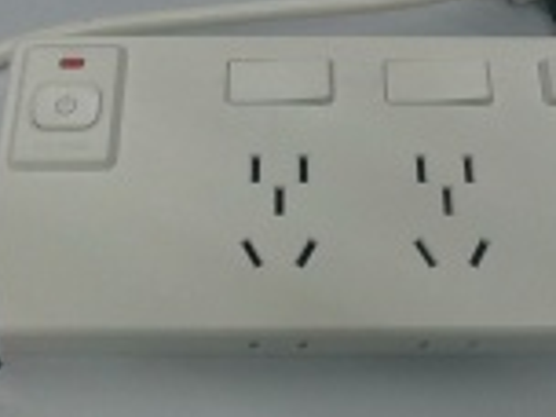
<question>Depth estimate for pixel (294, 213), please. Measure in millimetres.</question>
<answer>The depth is 207 millimetres.</answer>
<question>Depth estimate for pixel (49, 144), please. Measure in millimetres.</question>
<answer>The depth is 212 millimetres.</answer>
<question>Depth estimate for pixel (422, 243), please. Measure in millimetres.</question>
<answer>The depth is 204 millimetres.</answer>
